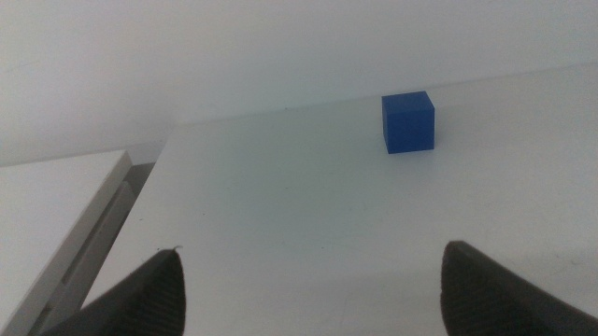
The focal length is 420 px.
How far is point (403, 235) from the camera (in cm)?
36.6
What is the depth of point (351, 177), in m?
0.451
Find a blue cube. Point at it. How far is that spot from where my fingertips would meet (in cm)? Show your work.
Where the fingertips would meet: at (312, 278), depth ≈ 11.9 cm
Blue cube: at (407, 107), depth ≈ 44.6 cm
Ahead = object depth - fingertip depth = 44.6 - 11.9 = 32.7 cm
Right of the fingertips ≈ 11.1 cm
Down from the fingertips ≈ -9.5 cm
Distance = √(ahead² + right² + down²) = √(32.7² + 11.1² + (-9.5)²) = 35.8 cm
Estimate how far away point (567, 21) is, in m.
0.568
